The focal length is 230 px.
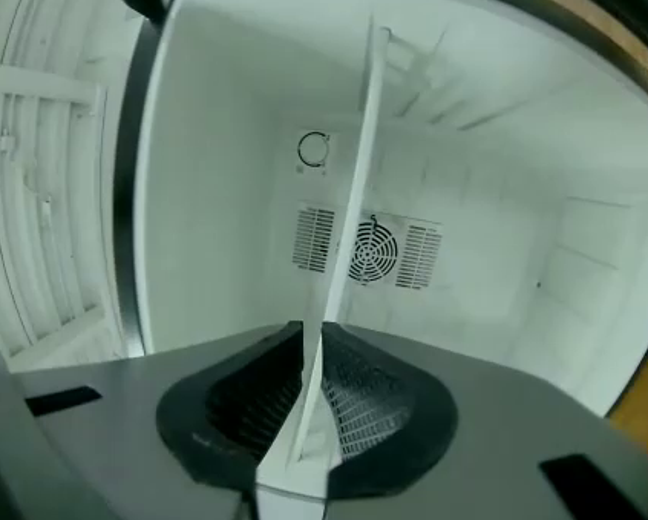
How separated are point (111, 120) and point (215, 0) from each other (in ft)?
5.999

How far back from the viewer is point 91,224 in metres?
1.178

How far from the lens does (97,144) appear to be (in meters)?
0.990

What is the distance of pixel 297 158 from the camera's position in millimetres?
279

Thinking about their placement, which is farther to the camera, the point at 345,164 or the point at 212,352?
the point at 345,164

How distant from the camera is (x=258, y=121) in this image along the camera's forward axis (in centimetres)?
20.5

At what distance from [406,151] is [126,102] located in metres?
0.285

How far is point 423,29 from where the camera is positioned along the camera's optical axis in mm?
79

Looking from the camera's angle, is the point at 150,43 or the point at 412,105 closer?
the point at 150,43

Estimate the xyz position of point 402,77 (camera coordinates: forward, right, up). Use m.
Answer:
(0.135, 0.062, 0.133)

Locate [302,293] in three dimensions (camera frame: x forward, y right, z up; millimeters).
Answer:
(343, -31, -50)

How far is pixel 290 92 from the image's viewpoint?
0.616 feet

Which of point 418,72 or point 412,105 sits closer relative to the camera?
point 418,72

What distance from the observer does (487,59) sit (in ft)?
0.290

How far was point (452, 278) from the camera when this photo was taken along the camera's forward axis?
0.316m

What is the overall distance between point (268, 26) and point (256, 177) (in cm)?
16.7

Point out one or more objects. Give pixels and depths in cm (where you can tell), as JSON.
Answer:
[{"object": "fan grille", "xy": [368, 250], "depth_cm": 30.8}, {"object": "white shelf", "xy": [343, 201]}]

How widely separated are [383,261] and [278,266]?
0.148 metres
